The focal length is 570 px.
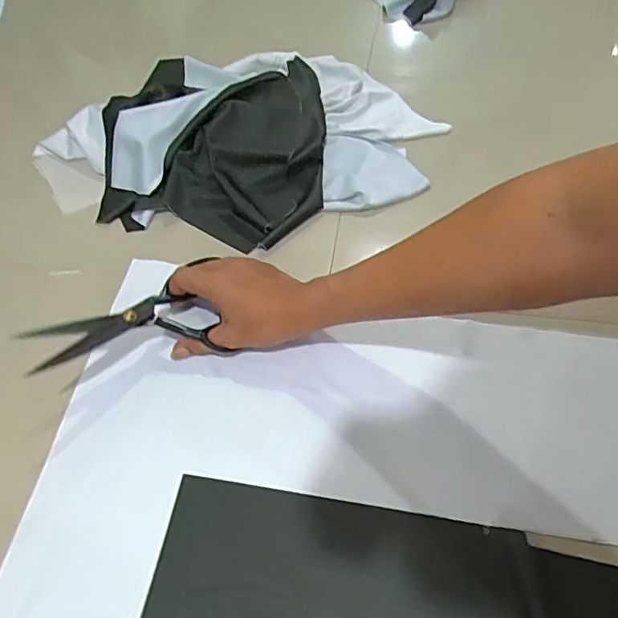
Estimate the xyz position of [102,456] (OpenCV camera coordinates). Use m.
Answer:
(-0.186, 0.133, 0.514)

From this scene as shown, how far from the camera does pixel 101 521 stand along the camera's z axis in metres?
0.491

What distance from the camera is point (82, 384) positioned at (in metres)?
0.555

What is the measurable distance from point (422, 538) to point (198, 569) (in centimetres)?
18.6

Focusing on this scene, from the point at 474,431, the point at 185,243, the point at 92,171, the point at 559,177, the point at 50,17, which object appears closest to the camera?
the point at 559,177

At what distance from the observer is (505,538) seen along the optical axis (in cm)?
45.9

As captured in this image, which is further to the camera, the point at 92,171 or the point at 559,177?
the point at 92,171

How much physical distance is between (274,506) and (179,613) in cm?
10.9

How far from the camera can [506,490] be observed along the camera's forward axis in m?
0.478

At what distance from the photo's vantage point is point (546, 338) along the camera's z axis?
0.552 meters

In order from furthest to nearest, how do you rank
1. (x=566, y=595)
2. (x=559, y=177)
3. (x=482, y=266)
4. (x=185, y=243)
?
(x=185, y=243)
(x=566, y=595)
(x=482, y=266)
(x=559, y=177)

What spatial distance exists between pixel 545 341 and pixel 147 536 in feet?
1.335

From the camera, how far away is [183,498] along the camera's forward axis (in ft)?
1.638

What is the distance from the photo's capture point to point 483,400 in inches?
20.76

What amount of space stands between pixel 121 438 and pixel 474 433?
32.1 cm

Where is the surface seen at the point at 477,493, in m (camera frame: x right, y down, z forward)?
(0.141, 0.155, 0.478)

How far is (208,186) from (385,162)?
0.214 metres

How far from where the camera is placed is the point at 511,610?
17.31 inches

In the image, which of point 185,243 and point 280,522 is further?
point 185,243

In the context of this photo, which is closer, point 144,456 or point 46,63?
point 144,456

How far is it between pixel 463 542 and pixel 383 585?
0.242 feet

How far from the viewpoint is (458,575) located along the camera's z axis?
455 millimetres

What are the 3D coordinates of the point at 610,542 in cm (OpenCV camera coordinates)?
(24.1, 18.6, 45.5)
